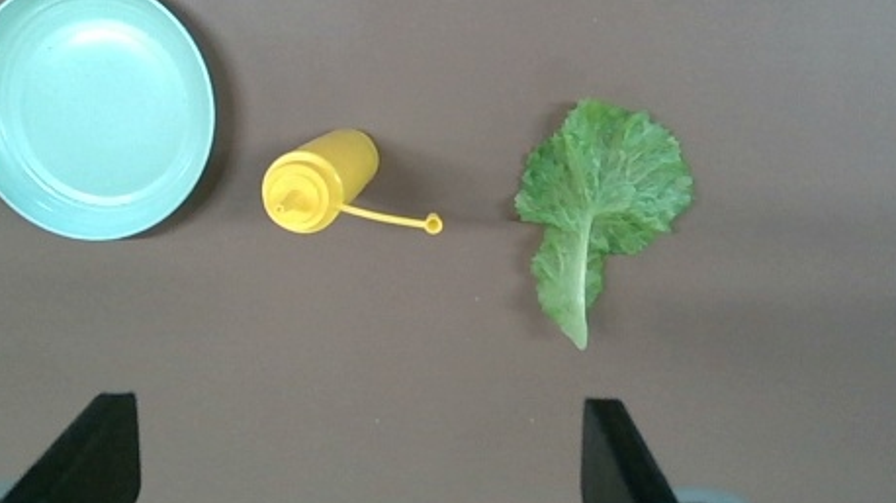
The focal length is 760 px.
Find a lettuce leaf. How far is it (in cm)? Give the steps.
Position in the image: (605, 184)
Edge pixels: (536, 281), (652, 120)
Size in pixels = sqrt((652 - 536)**2 + (281 - 120)**2) = 198 px
Actual size ~ 14.2 cm
Depth = focal length * actual size / size in pixels = 760 * 14.2 / 198 = 54.5 cm
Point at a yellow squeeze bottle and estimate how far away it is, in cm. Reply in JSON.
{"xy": [315, 181], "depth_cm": 42.2}
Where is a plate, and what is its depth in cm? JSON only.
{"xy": [89, 108], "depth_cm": 58.0}
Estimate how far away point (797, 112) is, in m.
0.537
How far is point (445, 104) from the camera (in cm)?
56.1
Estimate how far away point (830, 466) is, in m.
0.567
